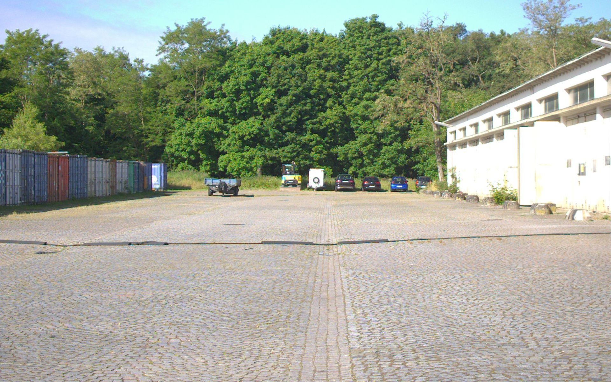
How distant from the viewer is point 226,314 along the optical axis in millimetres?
12217

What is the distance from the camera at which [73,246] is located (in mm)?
25659

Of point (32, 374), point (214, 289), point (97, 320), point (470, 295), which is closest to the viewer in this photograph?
point (32, 374)

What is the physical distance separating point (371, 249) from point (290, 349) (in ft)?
46.6

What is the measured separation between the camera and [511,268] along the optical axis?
58.9 ft

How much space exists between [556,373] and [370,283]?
7.79 metres

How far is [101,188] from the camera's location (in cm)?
6673

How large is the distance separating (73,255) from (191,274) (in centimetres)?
566

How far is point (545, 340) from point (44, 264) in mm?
12180

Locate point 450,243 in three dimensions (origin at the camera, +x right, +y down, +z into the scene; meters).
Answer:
(3.30, 1.27, 24.57)

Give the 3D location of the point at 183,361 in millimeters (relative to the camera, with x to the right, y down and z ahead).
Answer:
(-996, 1435, 9054)

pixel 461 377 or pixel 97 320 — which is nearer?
pixel 461 377

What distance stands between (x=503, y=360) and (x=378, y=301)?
452 centimetres

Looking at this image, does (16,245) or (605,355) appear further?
(16,245)

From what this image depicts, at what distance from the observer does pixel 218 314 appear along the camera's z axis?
1215 centimetres

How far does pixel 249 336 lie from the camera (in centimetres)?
1060

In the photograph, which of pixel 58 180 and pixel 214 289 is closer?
pixel 214 289

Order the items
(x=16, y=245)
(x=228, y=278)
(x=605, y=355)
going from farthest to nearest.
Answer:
(x=16, y=245)
(x=228, y=278)
(x=605, y=355)

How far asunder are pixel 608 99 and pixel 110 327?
2914 centimetres

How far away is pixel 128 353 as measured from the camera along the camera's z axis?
30.8 feet

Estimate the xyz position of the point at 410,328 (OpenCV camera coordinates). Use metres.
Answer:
(1.09, 1.44, 11.14)

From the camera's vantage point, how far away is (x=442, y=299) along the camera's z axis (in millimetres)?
13821

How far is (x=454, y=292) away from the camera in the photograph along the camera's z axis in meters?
14.6
